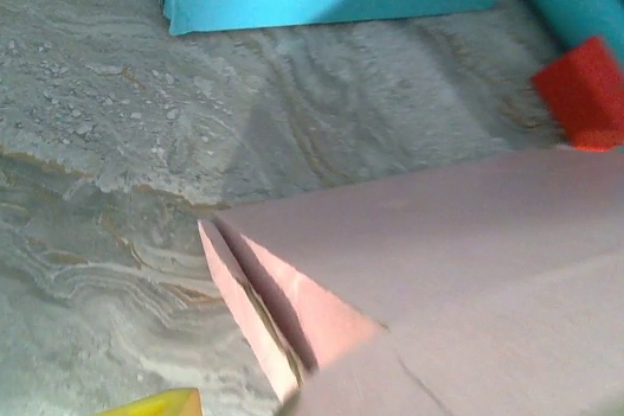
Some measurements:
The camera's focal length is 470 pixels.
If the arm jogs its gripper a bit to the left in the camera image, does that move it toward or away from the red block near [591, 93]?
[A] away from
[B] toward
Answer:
[A] away from
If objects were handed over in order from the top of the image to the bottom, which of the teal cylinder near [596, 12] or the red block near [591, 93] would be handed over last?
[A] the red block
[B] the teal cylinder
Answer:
[A] the red block
